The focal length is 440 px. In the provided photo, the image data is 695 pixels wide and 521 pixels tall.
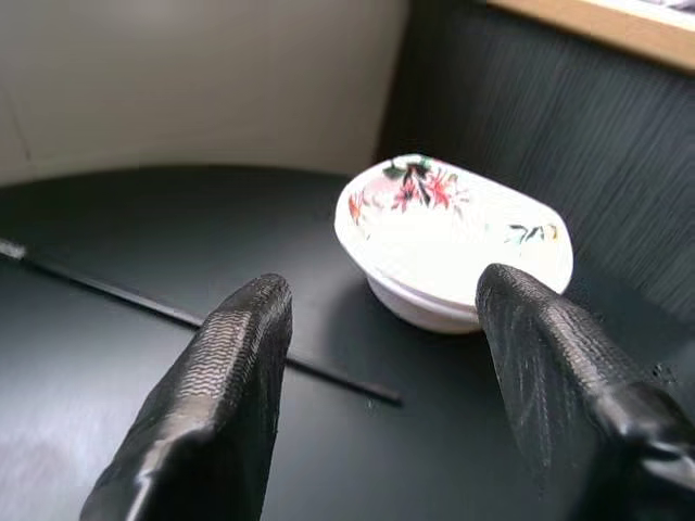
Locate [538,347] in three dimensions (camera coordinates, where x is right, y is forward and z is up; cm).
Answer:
(3.1, 7.2, -1.5)

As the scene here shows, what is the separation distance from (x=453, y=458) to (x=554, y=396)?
6.38 inches

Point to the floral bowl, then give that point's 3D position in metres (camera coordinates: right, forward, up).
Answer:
(455, 244), at (0.075, 0.306, 0.008)

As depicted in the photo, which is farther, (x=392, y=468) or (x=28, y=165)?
(x=28, y=165)

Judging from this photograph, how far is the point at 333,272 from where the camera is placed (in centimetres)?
29.6

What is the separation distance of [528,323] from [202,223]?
27.6 centimetres

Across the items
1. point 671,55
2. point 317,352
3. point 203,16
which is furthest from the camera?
point 203,16

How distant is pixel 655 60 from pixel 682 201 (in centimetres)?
10.2

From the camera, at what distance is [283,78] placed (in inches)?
16.57

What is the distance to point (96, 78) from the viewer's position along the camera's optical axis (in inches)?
12.46

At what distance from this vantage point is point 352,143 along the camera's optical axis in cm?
54.3

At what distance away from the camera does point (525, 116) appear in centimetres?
39.4

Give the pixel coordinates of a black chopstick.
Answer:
[196,318]

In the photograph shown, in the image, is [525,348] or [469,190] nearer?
[525,348]

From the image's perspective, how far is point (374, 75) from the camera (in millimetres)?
496

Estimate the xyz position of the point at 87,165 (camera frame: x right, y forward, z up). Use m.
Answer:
(-0.208, 0.347, 0.073)

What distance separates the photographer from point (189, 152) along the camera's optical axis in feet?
1.318

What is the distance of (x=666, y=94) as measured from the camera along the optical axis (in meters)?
0.306

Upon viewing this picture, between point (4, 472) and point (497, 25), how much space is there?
1.481 feet
